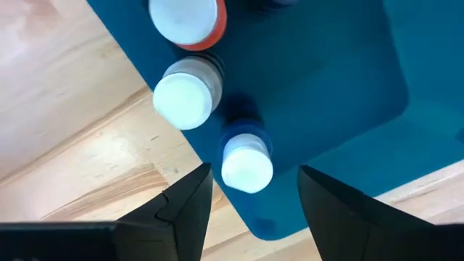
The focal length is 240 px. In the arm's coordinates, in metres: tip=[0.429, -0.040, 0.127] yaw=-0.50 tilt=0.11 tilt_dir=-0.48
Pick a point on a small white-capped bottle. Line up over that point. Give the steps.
Small white-capped bottle: at (187, 91)
Spot straight below the gripper: (252, 163)
Gap right in the picture: about -0.030 m
Gap up in the picture: about 0.037 m
Picture right, in the arm's axes = (cos(yaw), sin(yaw)) = (cos(-0.50), sin(-0.50)) = (0.878, -0.479)
Picture up, in the arm's axes = (-sin(yaw), cos(yaw)) = (0.479, 0.878)
Move = gap right * picture right + gap up * picture up = -0.030 * (0.878, -0.479) + 0.037 * (0.479, 0.878) = (-0.009, 0.047) m
New position = tip + move = (0.429, -0.040) + (-0.009, 0.047) = (0.420, 0.007) m
Length of the move = sqrt((-0.009)^2 + 0.047^2) = 0.048 m
Lined up before the move (within 0.02 m)? 0.048 >= 0.02, so no
